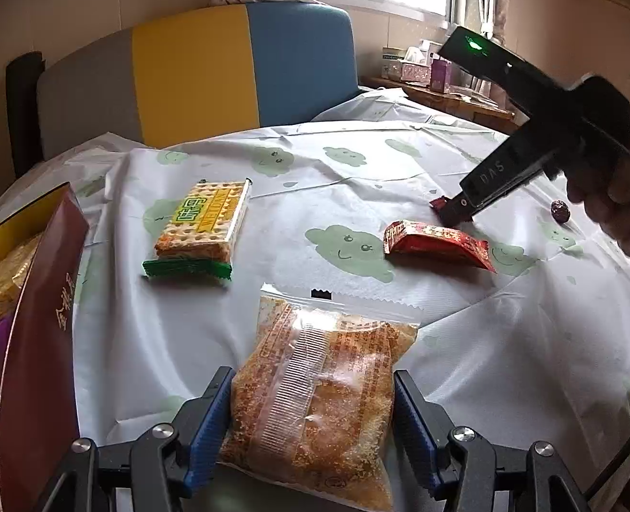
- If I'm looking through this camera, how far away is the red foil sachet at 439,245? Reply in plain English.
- Looking through the camera, the red foil sachet at 439,245 is about 18.1 centimeters away.
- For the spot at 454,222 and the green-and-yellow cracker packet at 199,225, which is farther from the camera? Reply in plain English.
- Of the spot at 454,222 and the green-and-yellow cracker packet at 199,225, the one with the larger depth is the spot at 454,222.
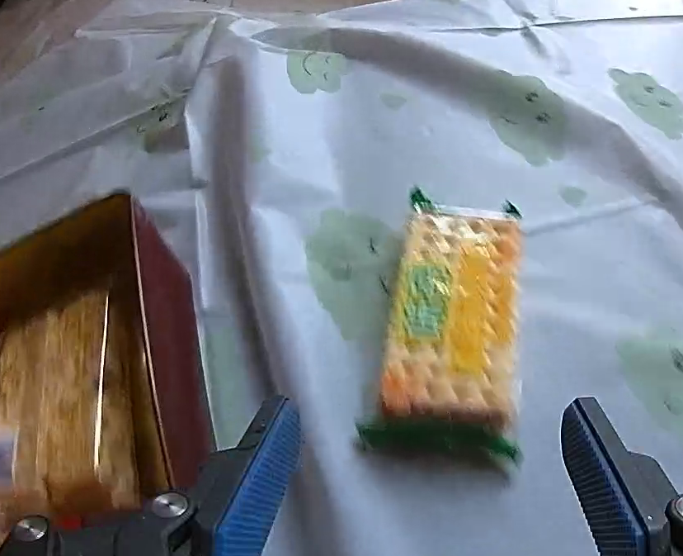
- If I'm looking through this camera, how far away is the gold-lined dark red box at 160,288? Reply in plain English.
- Looking through the camera, the gold-lined dark red box at 160,288 is about 19.6 centimeters away.
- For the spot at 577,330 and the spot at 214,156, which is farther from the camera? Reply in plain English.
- Of the spot at 577,330 and the spot at 214,156, the one with the larger depth is the spot at 214,156.
